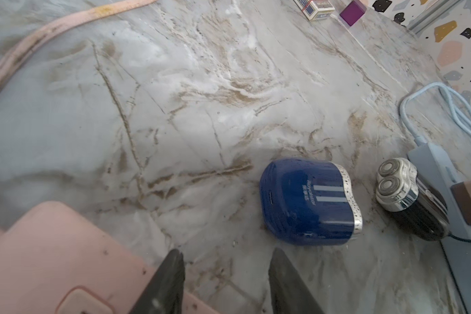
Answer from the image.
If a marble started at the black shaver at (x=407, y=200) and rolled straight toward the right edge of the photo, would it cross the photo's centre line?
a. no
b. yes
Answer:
a.
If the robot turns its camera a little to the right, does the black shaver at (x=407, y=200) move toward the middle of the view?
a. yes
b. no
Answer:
a.
